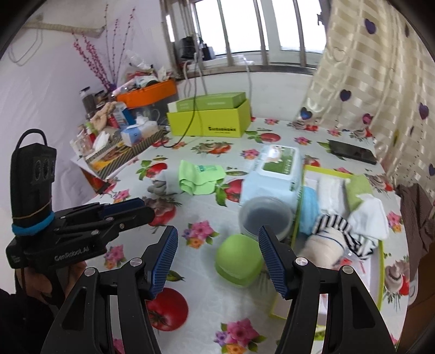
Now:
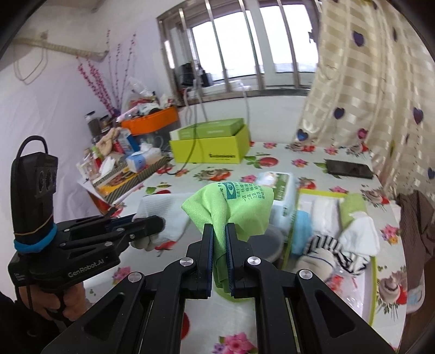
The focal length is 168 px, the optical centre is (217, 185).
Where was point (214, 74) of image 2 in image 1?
[216, 48]
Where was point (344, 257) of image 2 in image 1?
[353, 240]
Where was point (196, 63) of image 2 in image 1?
[197, 37]
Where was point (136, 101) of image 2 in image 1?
[133, 74]
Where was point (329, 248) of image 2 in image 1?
[339, 228]
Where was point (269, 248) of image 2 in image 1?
[277, 226]
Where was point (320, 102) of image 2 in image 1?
[326, 83]
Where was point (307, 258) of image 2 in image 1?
[318, 237]
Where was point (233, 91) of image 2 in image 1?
[236, 65]
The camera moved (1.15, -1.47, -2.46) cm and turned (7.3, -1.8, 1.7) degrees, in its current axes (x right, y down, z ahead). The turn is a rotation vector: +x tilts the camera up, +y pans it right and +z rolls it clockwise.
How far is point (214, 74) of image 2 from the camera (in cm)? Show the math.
Match in image 1: (216, 48)
Lens distortion: too large to triangulate
Depth ≈ 68.8 cm
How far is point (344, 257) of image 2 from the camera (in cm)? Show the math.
Match in image 1: (353, 240)
Lens distortion: too large to triangulate
Depth ≈ 16.9 cm
